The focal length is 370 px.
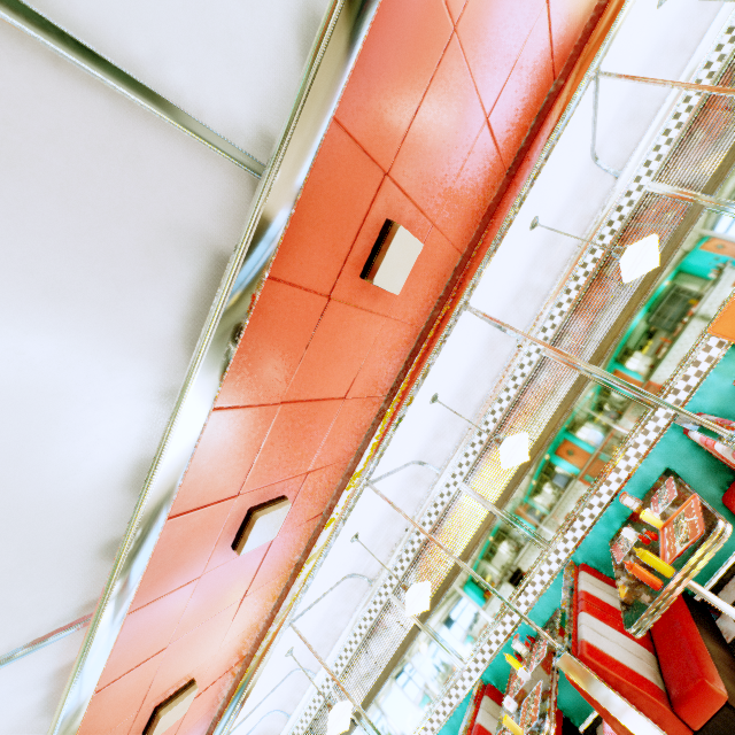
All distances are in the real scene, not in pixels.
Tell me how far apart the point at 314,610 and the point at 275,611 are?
1.20 metres

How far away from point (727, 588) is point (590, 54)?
4738 mm

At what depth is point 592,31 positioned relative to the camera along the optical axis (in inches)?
101

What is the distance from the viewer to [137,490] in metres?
1.47

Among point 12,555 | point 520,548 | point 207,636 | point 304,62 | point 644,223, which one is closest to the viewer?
point 304,62

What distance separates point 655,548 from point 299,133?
3752 millimetres

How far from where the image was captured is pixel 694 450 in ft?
12.1

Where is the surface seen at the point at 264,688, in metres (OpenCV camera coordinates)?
(-1.38, 4.31, 4.94)

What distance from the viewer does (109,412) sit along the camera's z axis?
1.21m

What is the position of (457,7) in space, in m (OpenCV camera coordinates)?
(0.39, -1.58, 1.61)

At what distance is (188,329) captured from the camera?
128 centimetres

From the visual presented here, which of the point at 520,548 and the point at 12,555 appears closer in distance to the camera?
the point at 12,555

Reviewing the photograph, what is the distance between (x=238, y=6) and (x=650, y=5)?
395cm

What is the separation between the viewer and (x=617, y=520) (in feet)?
13.1

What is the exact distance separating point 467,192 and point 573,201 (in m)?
2.30

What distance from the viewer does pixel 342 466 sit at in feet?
11.0

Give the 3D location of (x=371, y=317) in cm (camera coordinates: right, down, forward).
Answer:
(3, -32, 237)

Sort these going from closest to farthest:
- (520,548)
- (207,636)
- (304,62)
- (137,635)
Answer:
(304,62) < (137,635) < (207,636) < (520,548)

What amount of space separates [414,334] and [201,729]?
4.99 metres

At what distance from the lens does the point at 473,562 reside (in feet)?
15.6

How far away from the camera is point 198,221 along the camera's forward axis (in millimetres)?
1111

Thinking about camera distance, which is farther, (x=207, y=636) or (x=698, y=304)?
(x=698, y=304)

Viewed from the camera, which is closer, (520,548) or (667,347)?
(667,347)
